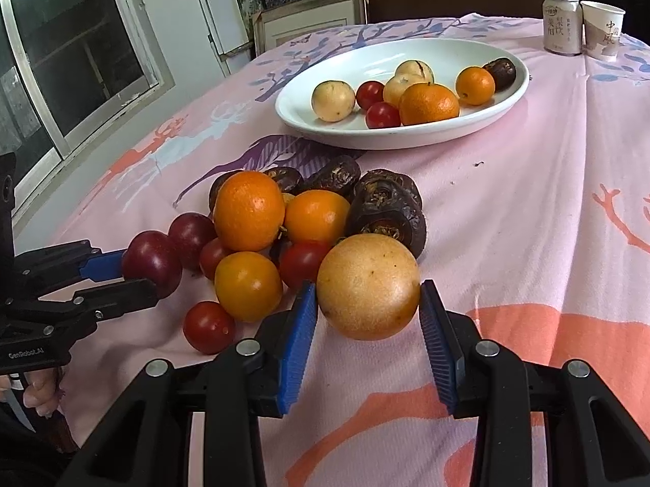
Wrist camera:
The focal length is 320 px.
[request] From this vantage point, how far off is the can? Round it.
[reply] Estimated at 32 cm.
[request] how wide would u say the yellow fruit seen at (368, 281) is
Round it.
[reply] Somewhere near 4 cm.
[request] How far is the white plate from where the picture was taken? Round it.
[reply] About 35 cm from the camera.
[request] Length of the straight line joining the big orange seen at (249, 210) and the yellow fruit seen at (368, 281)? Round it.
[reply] It's about 8 cm.
